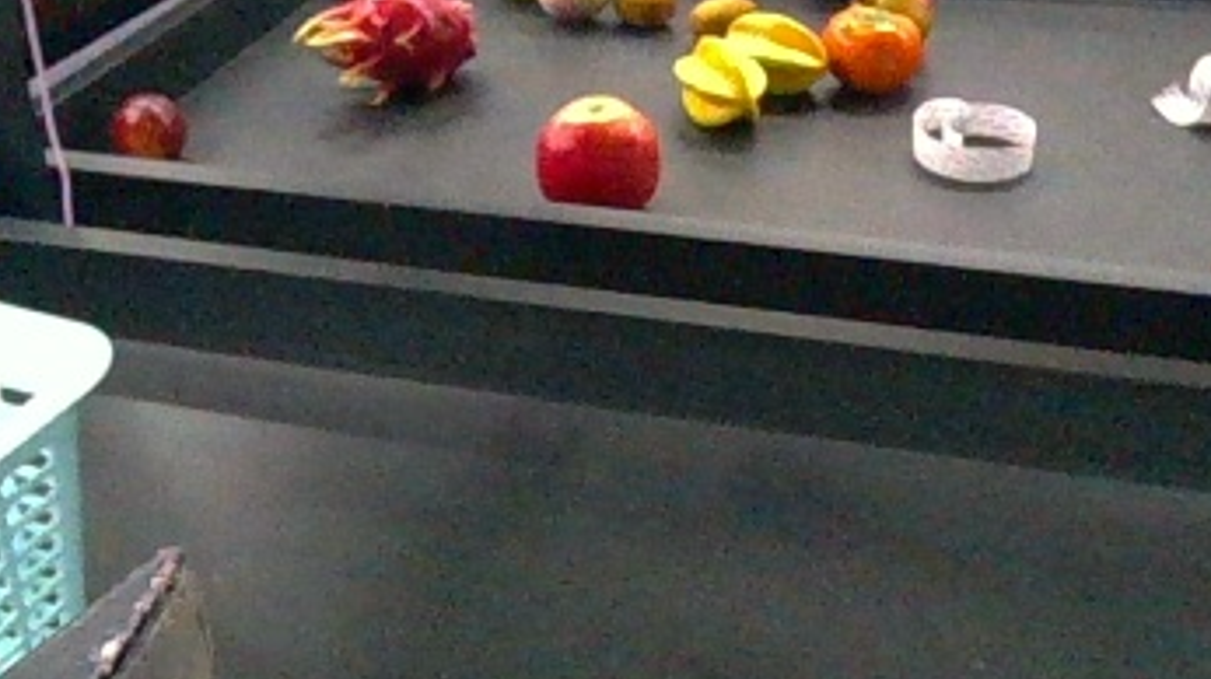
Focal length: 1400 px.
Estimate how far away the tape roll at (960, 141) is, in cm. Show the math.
Actual size ~ 9.2 cm
Opposite edges: (915, 141), (1034, 141)
Apparent size = 1034 - 915 = 119 px
Distance from the camera = focal length * actual size / apparent size = 1400 * 9.2 / 119 = 108.2 cm
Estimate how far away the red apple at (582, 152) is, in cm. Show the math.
Actual size ~ 9.0 cm
Opposite edges: (537, 152), (659, 152)
Apparent size = 659 - 537 = 122 px
Distance from the camera = focal length * actual size / apparent size = 1400 * 9.0 / 122 = 103.3 cm
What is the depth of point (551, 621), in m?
0.681
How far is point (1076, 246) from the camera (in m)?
1.003
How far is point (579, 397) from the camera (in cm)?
84.3
